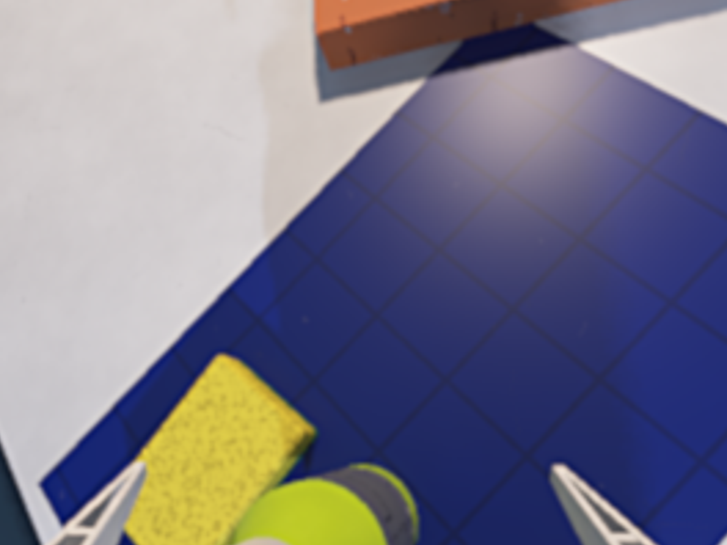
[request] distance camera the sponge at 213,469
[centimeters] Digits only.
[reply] 24.1
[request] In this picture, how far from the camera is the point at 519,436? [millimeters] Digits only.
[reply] 244
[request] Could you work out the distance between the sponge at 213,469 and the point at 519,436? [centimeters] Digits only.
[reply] 14.8
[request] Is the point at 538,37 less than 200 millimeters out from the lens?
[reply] No
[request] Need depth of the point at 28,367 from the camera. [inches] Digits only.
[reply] 12.3
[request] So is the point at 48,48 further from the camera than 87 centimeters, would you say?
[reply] No
